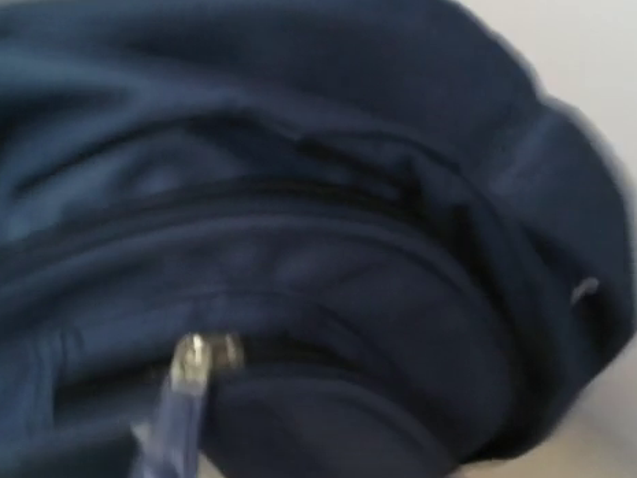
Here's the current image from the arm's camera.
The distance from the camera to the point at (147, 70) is 0.154 m.
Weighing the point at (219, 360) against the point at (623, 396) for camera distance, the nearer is the point at (219, 360).
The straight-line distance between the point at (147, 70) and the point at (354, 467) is 0.124 m.
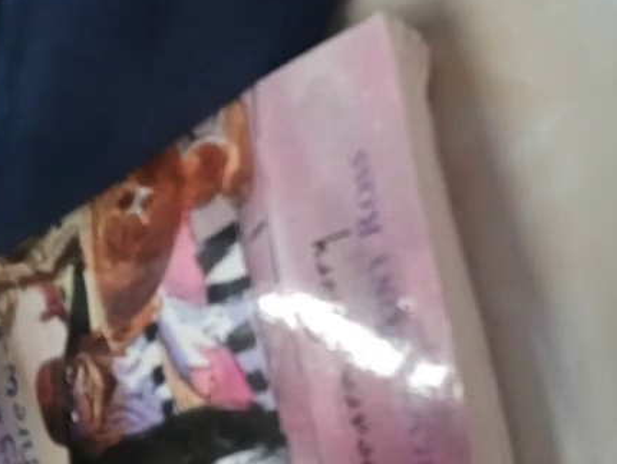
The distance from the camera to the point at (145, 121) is 0.124 m.
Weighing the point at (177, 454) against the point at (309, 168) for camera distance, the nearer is the point at (309, 168).
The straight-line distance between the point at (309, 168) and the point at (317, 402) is 0.036 m.
